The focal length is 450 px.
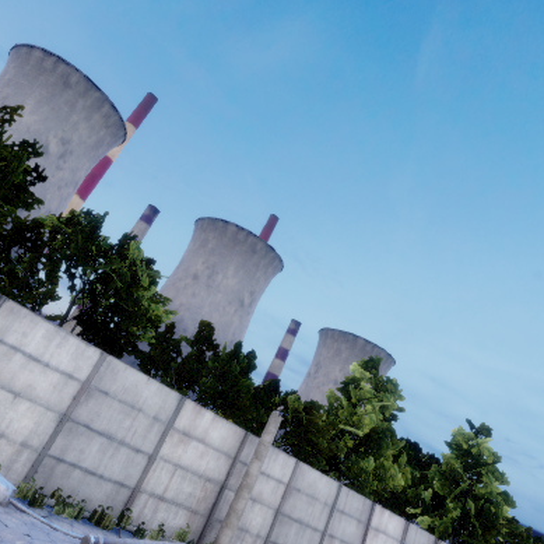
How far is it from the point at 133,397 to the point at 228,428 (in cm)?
374

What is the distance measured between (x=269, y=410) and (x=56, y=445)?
11.3 meters

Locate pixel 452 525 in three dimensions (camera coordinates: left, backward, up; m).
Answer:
(-11.93, -31.39, -16.70)

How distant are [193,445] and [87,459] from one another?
11.0ft

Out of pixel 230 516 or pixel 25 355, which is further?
pixel 230 516

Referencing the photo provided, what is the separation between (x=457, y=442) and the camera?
33.6 meters

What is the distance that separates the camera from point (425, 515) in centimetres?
3057

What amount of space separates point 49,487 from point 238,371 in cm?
908

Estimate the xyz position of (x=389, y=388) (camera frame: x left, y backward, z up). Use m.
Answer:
(-6.29, -24.86, -6.18)

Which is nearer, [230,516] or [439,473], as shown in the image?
[230,516]

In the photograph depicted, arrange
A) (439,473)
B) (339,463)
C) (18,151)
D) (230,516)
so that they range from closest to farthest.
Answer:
1. (230,516)
2. (18,151)
3. (339,463)
4. (439,473)

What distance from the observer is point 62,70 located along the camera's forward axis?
72.9 m

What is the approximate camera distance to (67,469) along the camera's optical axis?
12.0 meters

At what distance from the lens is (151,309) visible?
61.7 ft

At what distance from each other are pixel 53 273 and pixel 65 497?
7.92m

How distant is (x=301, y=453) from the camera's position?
2082 cm

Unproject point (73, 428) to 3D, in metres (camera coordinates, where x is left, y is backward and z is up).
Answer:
(5.29, -12.03, -4.12)

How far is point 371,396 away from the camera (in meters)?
24.5

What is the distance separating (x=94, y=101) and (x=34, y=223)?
71.2 meters

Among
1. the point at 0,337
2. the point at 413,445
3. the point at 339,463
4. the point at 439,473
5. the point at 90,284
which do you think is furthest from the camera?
the point at 413,445

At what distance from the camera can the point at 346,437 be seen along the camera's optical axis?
77.6ft

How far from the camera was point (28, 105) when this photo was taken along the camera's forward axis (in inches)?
2789
